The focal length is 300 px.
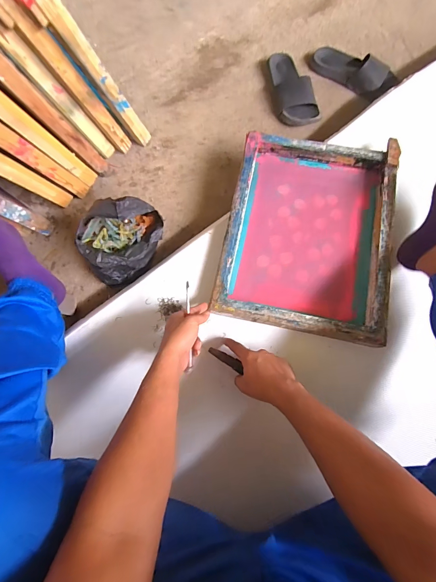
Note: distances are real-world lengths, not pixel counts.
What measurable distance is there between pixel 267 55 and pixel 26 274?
949mm

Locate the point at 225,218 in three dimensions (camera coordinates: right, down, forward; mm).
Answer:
(18, -171, 709)

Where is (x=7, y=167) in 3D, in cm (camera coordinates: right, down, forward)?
(-42.0, -24.7, 60.0)

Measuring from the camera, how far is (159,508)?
33.9 cm

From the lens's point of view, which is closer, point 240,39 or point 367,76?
point 367,76

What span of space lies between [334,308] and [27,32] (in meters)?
0.740

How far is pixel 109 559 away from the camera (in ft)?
0.892

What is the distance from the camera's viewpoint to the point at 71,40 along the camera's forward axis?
525 millimetres

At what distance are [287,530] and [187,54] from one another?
3.996 ft

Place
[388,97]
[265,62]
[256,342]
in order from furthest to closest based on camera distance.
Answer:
[265,62], [388,97], [256,342]

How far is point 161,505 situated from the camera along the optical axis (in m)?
0.347

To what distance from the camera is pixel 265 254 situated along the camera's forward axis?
69.1 centimetres

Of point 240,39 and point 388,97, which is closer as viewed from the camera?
point 388,97

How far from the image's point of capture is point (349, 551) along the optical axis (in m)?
0.401

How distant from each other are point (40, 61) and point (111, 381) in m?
0.628

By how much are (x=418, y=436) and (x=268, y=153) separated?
0.703m

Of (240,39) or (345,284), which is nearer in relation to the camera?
(345,284)

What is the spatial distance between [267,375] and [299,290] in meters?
0.236

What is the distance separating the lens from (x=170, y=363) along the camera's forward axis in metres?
0.472

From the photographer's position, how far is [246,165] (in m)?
0.706

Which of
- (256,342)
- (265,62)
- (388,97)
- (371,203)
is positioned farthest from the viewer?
(265,62)

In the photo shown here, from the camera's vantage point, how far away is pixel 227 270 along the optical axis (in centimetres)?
63.6

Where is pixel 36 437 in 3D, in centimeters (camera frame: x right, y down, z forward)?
(-24.2, 19.4, 40.0)
